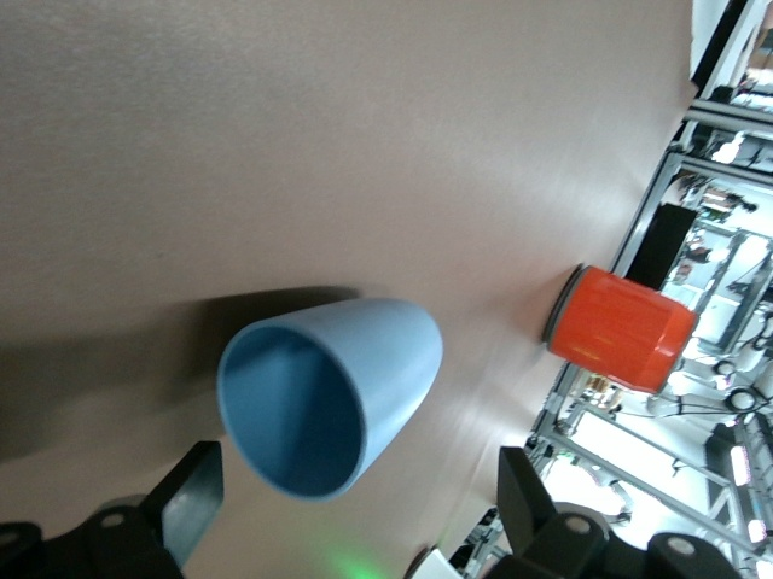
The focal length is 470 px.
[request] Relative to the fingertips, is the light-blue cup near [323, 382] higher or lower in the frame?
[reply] Higher.
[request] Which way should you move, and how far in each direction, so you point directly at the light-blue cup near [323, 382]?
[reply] Left: 2.3 cm / up: 1.2 cm.
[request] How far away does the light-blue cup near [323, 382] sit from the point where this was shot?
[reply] 23.4 cm.
